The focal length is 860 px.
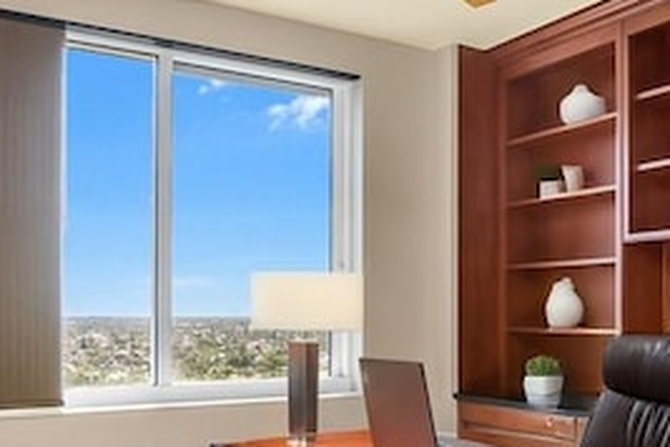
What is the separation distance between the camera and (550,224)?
475 cm

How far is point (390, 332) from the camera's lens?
453 centimetres

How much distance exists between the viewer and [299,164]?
4.52 meters

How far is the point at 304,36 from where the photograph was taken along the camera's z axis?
14.6ft

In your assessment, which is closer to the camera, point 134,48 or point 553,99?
point 134,48

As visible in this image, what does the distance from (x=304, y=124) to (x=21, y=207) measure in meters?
1.49

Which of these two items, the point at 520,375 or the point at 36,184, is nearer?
the point at 36,184

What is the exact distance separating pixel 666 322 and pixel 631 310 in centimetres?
24

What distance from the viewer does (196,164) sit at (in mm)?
4219

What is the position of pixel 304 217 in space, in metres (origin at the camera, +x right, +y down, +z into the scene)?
(-0.15, -0.02, 4.49)

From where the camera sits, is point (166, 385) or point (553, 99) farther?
point (553, 99)

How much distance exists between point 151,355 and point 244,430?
55cm

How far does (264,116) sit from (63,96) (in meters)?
0.99

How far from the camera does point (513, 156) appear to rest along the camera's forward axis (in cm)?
481

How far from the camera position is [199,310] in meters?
4.12

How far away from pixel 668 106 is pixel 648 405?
2.18m

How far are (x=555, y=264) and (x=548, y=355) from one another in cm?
61

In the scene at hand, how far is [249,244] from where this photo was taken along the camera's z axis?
14.1 feet

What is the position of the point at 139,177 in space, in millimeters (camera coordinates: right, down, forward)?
(-876, -199, 4065)

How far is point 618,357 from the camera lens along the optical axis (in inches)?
92.6

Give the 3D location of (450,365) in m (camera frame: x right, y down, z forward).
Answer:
(0.63, 0.77, 4.61)
